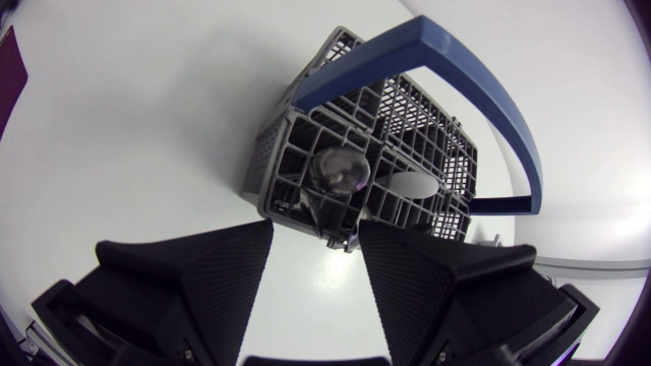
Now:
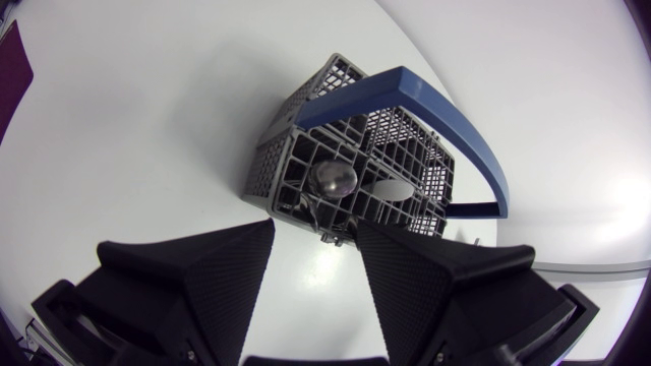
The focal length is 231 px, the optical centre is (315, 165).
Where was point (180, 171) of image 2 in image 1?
[173, 167]
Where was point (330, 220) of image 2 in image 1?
[337, 221]
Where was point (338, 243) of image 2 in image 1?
[348, 249]
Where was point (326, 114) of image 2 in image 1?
[327, 86]
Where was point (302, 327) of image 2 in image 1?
[311, 335]
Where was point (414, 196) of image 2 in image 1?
[437, 191]
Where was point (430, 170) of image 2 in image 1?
[453, 161]
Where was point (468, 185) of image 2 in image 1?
[486, 178]
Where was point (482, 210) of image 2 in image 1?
[510, 206]
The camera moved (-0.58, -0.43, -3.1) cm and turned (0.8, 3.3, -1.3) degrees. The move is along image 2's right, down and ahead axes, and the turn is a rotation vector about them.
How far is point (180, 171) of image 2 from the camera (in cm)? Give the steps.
In image 1: (173, 167)
Lens distortion: too large to triangulate
Estimated depth ≈ 22.2 cm
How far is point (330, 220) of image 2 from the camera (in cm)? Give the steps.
In image 1: (337, 221)
Lens distortion: small
Without the rotation = (337, 221) rotated by (-0.8, -3.3, 1.3) degrees = (322, 225)
Parallax in x = 322 − 330 = -8 px, too small to triangulate
Estimated depth ≈ 17.1 cm
